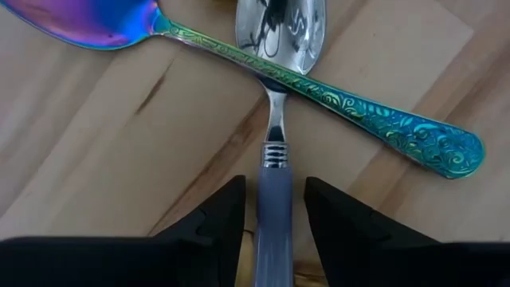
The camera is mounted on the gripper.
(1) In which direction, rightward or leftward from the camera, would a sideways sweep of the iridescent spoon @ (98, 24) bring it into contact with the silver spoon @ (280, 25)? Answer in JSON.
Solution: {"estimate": "rightward"}
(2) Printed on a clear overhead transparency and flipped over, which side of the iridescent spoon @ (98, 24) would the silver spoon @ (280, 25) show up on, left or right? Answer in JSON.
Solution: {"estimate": "left"}
